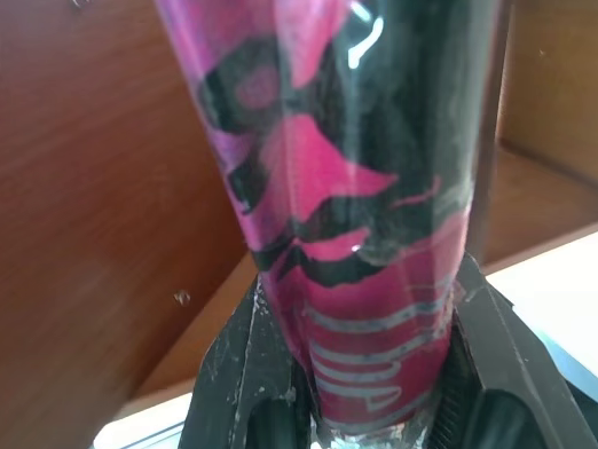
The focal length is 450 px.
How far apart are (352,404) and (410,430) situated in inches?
0.45

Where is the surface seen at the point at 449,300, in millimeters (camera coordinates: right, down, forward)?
(20, 10, 59)

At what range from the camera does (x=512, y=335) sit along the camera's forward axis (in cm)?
6.3

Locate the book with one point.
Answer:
(343, 179)

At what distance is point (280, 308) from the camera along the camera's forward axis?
0.203 feet

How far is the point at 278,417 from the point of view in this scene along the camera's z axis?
60 millimetres

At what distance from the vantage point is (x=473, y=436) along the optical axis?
6.0cm

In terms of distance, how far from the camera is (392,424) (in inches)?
2.56

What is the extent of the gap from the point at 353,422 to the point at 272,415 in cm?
1.3

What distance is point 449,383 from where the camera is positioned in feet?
0.210

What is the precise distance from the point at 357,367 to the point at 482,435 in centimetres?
2.0

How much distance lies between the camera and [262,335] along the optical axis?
0.068m

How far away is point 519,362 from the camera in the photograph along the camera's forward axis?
0.196ft

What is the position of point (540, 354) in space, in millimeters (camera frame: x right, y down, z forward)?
(34, 18, 61)
